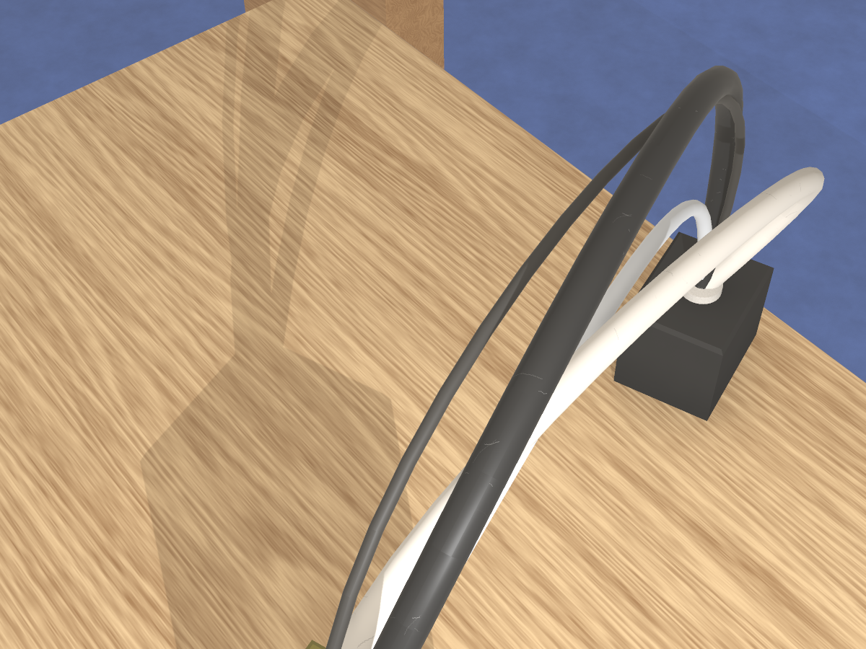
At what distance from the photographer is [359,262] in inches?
30.56

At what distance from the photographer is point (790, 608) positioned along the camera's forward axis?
2.032 feet

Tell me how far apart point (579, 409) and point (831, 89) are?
4.553 ft

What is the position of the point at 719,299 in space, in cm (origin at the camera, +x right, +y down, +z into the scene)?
(15.0, -1.3, 67.4)

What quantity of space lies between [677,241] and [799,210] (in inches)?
3.66

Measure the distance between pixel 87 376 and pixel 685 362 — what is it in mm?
329

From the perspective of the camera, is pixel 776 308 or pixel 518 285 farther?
pixel 776 308

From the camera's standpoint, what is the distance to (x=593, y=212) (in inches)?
31.60

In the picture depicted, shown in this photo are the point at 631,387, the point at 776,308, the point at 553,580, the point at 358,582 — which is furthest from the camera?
the point at 776,308

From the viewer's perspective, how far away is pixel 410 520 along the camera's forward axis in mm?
655

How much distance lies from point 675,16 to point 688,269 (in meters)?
1.69

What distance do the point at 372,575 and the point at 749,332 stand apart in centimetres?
24.5

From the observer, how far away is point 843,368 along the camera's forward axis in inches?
28.25

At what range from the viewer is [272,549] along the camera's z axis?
645 mm

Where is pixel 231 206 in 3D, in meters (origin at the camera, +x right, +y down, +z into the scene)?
(-0.127, -0.074, 0.810)

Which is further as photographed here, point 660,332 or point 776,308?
point 776,308

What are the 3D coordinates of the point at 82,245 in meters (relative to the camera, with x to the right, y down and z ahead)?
(-0.215, -0.048, 0.789)

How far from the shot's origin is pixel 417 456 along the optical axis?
1.170ft

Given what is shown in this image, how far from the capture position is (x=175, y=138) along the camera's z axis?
33.62 inches

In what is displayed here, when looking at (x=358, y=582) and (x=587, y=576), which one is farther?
(x=587, y=576)

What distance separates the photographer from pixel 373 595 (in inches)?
15.60

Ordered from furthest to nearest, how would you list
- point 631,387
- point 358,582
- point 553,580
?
point 631,387 → point 553,580 → point 358,582

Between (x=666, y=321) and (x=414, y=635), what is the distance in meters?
0.36
